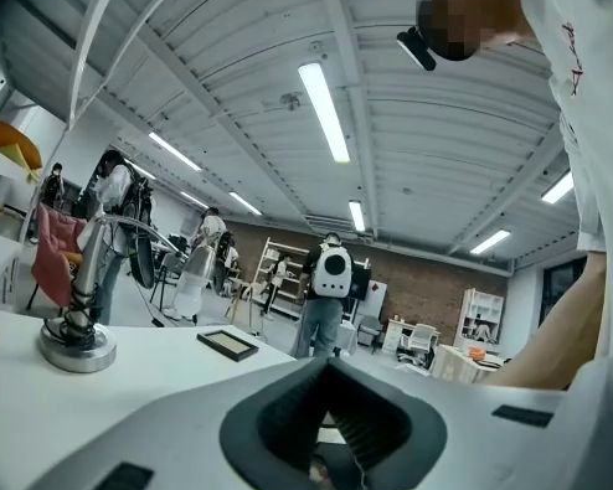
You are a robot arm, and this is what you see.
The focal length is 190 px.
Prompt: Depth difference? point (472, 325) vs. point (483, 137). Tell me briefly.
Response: by 6.1 ft

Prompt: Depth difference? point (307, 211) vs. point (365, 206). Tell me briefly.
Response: by 3.9 ft

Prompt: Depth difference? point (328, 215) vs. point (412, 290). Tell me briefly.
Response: by 3.0 ft

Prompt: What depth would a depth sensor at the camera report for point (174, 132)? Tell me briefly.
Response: It's 9.6 ft away.

